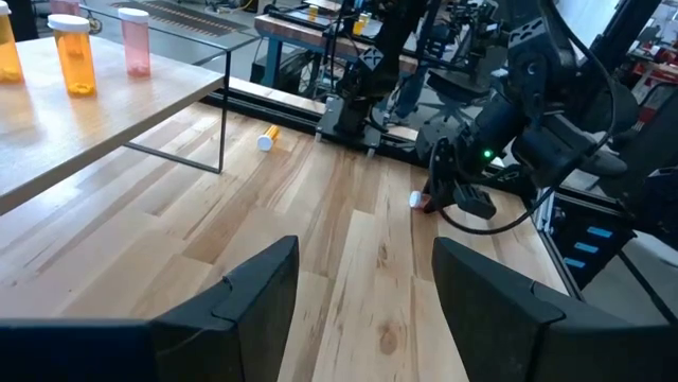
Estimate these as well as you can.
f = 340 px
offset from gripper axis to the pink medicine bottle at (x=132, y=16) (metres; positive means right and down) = [-0.22, -0.11]
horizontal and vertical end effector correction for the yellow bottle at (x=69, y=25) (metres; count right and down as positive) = [-0.23, -0.09]
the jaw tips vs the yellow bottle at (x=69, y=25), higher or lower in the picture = lower
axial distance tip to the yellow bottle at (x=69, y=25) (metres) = 0.21
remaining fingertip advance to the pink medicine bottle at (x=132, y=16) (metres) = 0.28
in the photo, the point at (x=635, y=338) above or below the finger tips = below
